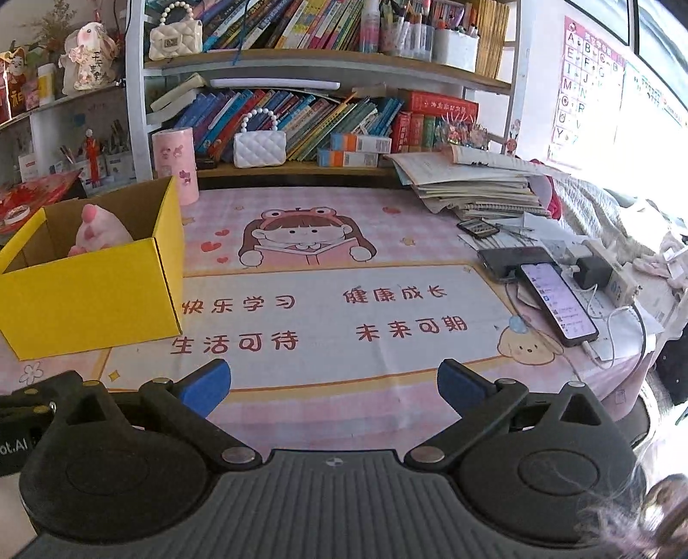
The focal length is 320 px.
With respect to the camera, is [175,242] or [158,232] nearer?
[158,232]

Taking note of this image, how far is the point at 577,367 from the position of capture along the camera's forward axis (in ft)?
0.978

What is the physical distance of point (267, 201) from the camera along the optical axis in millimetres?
638

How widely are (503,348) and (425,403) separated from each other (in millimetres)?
132

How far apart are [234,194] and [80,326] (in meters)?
0.479

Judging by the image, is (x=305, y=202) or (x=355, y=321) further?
(x=305, y=202)

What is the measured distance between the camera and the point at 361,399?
0.272 metres

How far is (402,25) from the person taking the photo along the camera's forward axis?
524 millimetres

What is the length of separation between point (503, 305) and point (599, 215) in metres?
0.990

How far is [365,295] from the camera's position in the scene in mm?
397

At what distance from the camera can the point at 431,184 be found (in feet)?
1.880

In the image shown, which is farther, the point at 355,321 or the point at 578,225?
the point at 578,225

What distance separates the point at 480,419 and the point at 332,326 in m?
0.285

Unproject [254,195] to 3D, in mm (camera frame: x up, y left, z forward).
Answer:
(193, 167, 663)

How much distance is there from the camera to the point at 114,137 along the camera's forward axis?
736 mm

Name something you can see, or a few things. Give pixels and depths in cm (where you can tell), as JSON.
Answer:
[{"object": "pink cylinder", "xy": [177, 169]}, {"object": "plush toy", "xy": [101, 233], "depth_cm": 30.1}, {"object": "box", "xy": [92, 294], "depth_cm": 24.8}, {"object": "bookshelf", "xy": [326, 58], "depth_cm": 60.8}]

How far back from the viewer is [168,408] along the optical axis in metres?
0.072

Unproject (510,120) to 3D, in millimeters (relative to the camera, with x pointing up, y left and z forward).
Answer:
(432, -470, 666)
